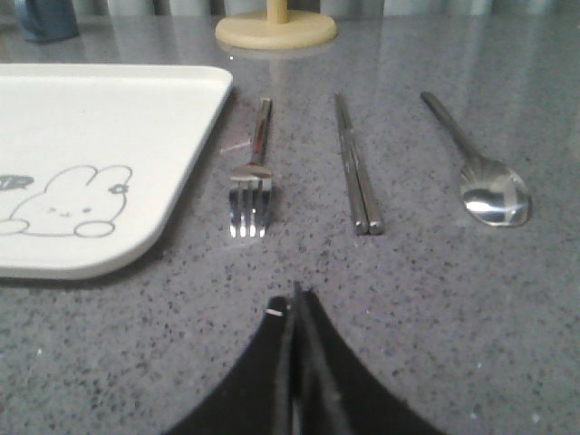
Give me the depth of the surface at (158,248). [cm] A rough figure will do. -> about 22cm
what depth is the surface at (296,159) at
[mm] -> about 290mm
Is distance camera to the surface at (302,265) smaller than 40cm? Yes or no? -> yes
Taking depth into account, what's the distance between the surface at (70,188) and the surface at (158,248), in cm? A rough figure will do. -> about 9cm
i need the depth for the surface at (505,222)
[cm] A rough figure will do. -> about 23cm
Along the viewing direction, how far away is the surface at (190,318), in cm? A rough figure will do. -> about 18cm
